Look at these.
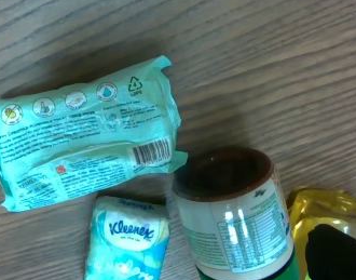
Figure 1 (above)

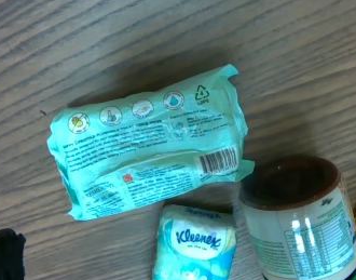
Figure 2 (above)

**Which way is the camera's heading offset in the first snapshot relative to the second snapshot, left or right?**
right

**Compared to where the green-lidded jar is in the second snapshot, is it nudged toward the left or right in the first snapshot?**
left

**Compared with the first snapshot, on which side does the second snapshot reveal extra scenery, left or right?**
left

